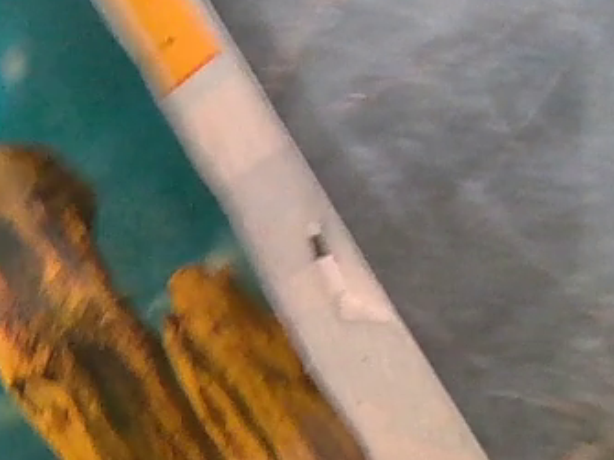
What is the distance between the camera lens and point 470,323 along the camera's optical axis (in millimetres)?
93

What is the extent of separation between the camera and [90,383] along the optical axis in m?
0.101

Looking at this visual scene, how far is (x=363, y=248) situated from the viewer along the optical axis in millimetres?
94

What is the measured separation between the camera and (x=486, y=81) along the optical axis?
88mm

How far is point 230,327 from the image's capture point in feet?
0.317

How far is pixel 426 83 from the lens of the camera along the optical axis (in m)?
0.090

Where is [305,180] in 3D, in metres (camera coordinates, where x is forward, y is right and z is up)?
(0.094, 0.000, 0.006)

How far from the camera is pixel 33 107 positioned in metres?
0.098

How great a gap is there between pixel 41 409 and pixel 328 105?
6.1 centimetres

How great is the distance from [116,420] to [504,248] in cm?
5.9

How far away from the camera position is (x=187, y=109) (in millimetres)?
95

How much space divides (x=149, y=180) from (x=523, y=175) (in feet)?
0.158

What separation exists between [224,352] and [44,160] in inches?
1.41

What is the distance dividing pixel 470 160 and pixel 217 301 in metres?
0.038

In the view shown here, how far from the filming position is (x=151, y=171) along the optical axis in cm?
9.6

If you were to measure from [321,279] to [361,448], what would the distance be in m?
0.024

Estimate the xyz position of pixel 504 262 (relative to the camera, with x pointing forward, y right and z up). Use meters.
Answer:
(0.091, 0.025, -0.004)

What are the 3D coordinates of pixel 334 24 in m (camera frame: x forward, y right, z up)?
(0.091, 0.003, 0.025)
